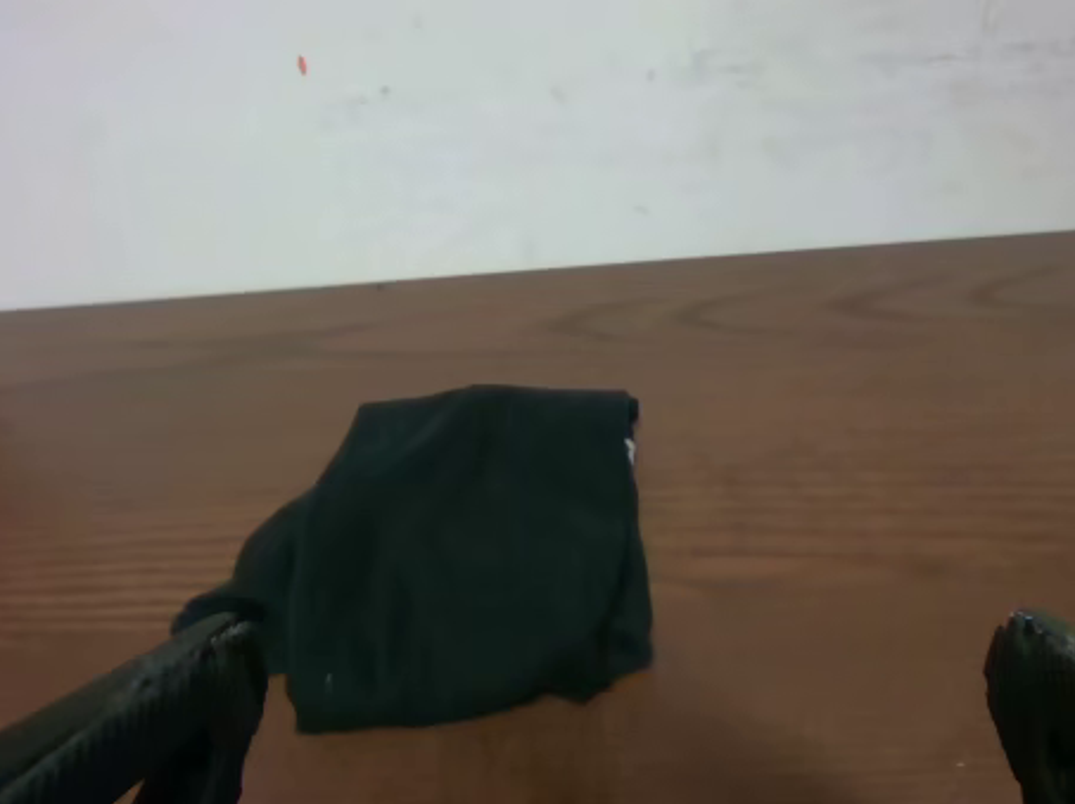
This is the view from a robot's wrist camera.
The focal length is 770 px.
[request] How wide is the dark cloth at column 442, row 589, so I know how far to open the claw? Use meters. Just the number.
[reply] 0.169
